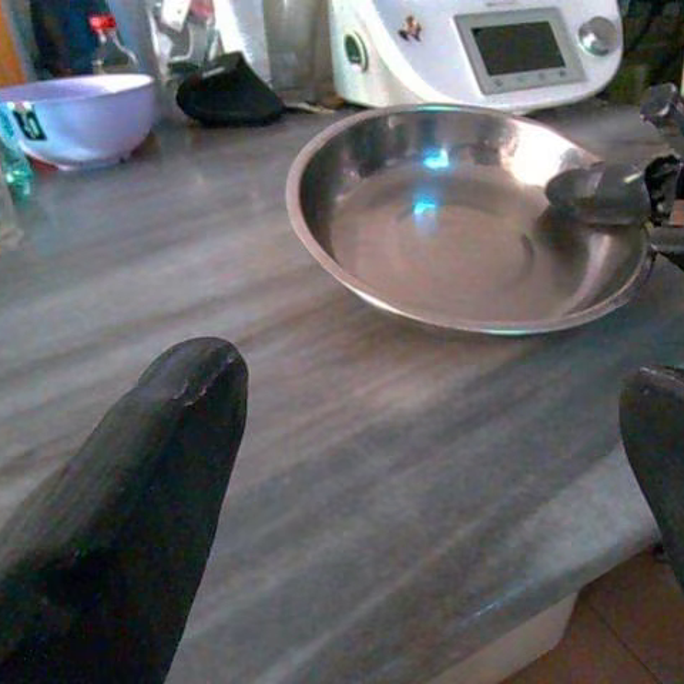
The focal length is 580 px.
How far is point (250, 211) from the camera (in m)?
0.360
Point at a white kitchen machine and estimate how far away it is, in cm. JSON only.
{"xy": [510, 56], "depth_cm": 51.4}
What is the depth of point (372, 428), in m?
0.186
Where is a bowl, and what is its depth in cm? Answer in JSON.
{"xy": [80, 121], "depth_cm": 45.2}
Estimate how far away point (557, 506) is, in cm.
15.7
